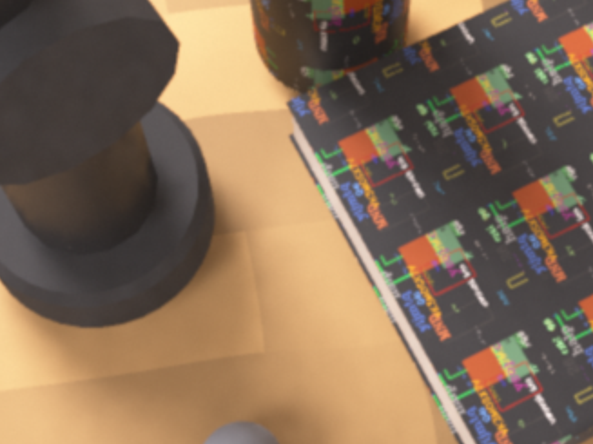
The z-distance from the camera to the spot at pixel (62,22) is 36.7 cm.
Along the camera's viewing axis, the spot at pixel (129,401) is 54.4 cm out.
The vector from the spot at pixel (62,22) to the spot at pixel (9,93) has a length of 2.4 cm.
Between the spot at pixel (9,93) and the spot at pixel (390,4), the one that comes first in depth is the spot at pixel (9,93).
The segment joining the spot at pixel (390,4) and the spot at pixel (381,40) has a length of 2.4 cm.
